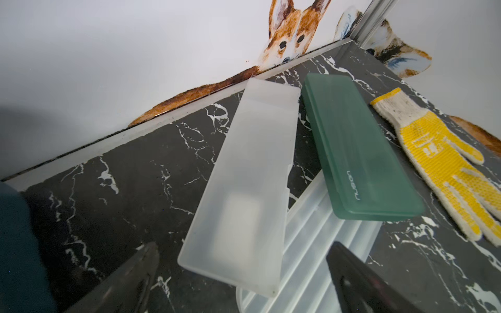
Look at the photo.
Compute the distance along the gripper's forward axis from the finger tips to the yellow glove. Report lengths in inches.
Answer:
8.5
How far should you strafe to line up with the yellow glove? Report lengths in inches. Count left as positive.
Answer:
-11.7
